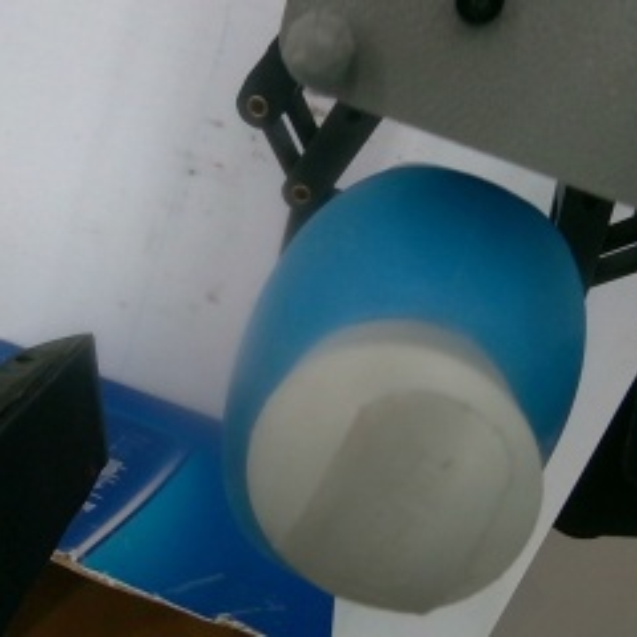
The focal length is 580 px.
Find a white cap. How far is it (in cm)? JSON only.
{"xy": [396, 468], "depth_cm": 4.9}
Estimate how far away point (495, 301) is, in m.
0.067
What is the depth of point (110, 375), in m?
0.379
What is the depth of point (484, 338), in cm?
6.5
